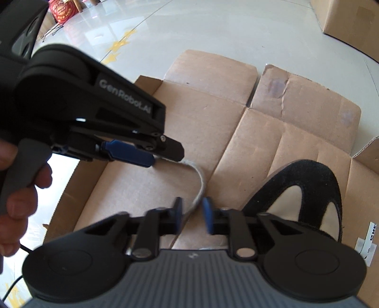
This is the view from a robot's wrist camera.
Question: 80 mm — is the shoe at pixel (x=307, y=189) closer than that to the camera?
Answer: no

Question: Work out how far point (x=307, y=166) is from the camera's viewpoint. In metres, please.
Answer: 0.126 m

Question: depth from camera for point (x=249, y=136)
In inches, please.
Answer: 7.4 in

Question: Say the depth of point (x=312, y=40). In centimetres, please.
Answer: 24.9 cm

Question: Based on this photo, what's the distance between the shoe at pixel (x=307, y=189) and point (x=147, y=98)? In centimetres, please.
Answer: 12.8 cm

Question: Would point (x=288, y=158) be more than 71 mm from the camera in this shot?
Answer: yes

